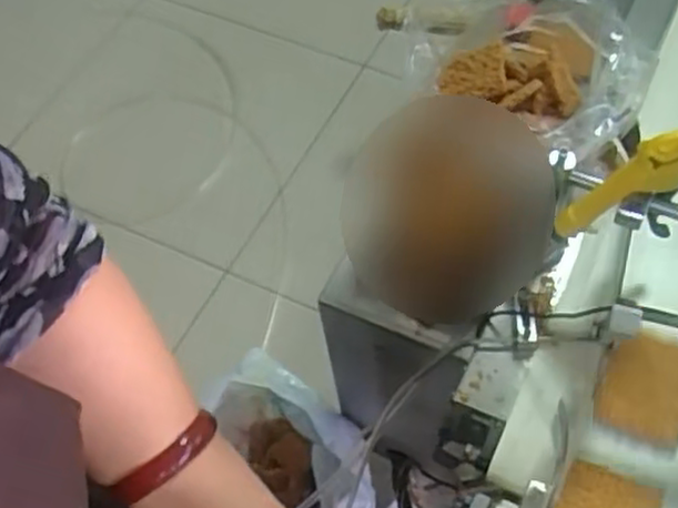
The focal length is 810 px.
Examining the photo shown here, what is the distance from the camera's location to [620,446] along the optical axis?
2.006 feet

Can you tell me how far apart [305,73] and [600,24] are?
3.476 feet

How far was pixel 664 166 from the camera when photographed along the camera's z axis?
566 millimetres

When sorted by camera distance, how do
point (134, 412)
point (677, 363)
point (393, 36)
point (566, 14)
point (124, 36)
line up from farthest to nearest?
1. point (124, 36)
2. point (393, 36)
3. point (566, 14)
4. point (677, 363)
5. point (134, 412)

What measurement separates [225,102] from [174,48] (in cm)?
16.1

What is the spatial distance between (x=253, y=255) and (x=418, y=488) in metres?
0.57

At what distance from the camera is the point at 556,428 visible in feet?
2.03

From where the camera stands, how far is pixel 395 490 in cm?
110.0

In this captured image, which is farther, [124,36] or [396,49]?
[124,36]

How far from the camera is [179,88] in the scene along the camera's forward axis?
1692 millimetres

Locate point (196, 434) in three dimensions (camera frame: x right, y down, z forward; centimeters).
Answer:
(-7.9, 10.0, 44.9)

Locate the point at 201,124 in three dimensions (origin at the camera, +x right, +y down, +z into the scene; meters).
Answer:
(-0.289, -0.272, 1.711)

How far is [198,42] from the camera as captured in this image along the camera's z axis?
175.7 cm

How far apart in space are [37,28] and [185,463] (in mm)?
1662

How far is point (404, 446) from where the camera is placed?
40.88 inches

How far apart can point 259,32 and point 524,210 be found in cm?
117.8

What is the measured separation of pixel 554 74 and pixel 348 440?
1.704 ft

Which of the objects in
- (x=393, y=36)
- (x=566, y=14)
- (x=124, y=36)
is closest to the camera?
(x=566, y=14)

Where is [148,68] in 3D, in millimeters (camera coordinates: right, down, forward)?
(-403, -393, 1728)

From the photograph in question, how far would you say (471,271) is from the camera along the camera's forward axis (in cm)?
84.4

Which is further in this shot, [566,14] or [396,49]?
[396,49]

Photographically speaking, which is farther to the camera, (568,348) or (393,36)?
(393,36)

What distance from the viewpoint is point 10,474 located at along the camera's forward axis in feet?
0.82
